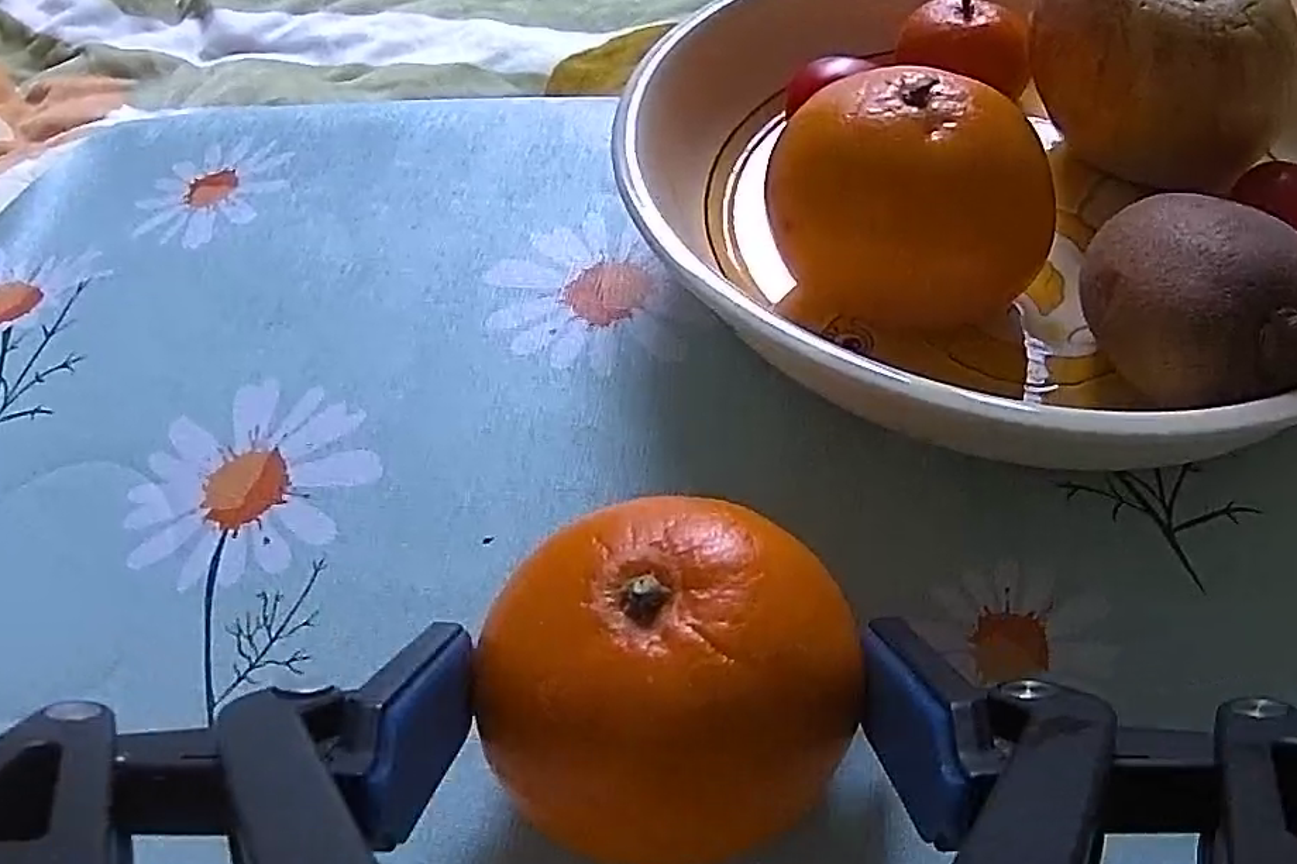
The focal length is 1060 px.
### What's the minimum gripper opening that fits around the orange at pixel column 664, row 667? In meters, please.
0.052 m.

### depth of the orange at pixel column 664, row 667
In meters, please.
0.126 m.

